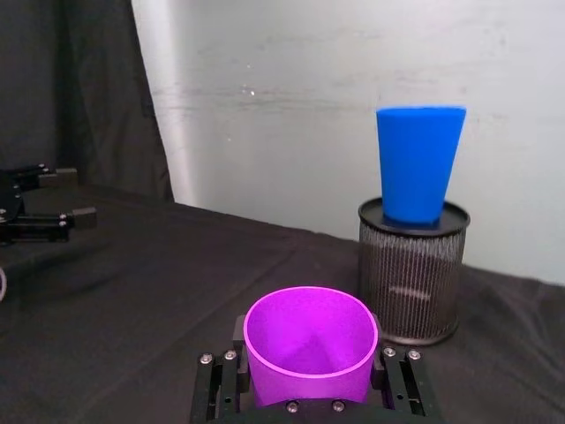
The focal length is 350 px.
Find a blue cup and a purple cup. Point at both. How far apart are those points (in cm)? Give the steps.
Blue cup: at (418, 137), depth ~ 23.5 cm
Purple cup: at (311, 336), depth ~ 16.0 cm
Difference across the image ~ 13.4 cm
Depth difference = 23.5 - 16.0 = 7.5 cm
Distance = sqrt(difference across the image**2 + depth difference**2) = sqrt(13.4**2 + 7.5**2) = 15.4 cm
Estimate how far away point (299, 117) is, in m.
0.770
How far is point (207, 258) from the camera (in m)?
0.428
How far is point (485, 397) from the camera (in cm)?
22.6
